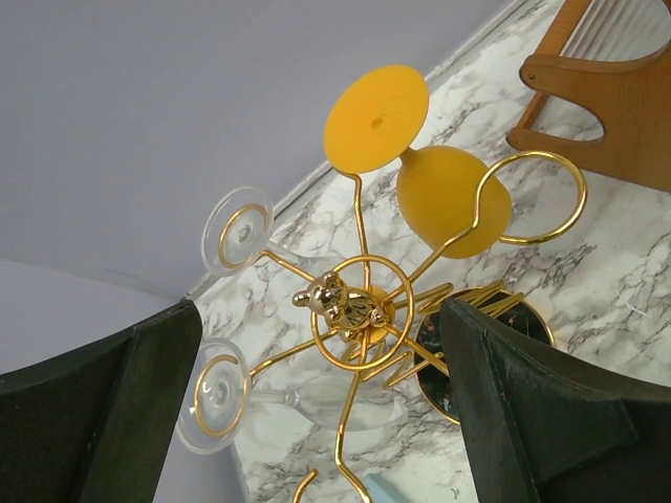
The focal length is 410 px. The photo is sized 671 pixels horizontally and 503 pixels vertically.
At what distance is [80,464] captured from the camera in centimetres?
8.0

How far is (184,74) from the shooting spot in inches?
19.59

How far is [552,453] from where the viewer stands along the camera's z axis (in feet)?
0.24

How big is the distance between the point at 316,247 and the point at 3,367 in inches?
16.56

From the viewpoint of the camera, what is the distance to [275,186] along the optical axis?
697mm

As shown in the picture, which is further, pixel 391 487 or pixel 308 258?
pixel 308 258

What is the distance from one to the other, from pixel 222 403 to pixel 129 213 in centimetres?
46.0

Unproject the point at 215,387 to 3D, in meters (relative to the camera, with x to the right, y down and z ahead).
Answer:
(-0.078, 0.082, 0.259)

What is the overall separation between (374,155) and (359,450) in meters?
0.40

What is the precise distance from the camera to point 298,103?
0.60m

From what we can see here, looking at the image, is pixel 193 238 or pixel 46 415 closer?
pixel 46 415

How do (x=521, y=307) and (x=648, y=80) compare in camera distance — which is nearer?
(x=648, y=80)

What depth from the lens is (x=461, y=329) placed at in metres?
0.12

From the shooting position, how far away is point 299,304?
0.688 ft

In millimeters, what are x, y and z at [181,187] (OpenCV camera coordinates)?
(-237, -106, 618)

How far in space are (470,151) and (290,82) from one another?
264mm

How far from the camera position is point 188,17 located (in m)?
0.45

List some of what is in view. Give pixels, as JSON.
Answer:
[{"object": "gold wine glass rack", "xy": [346, 306]}, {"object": "orange glass", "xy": [451, 199]}]
